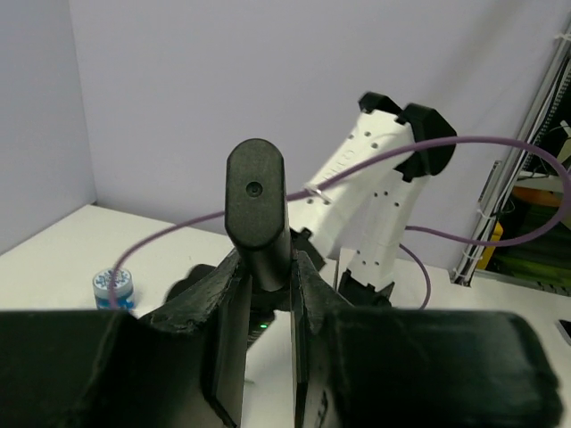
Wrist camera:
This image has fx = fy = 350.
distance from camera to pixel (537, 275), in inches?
98.6
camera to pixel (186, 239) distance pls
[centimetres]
87.6
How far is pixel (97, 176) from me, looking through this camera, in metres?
0.969
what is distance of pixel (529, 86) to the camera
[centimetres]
66.2
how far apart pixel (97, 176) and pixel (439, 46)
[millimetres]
898
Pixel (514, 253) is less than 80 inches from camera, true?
No.
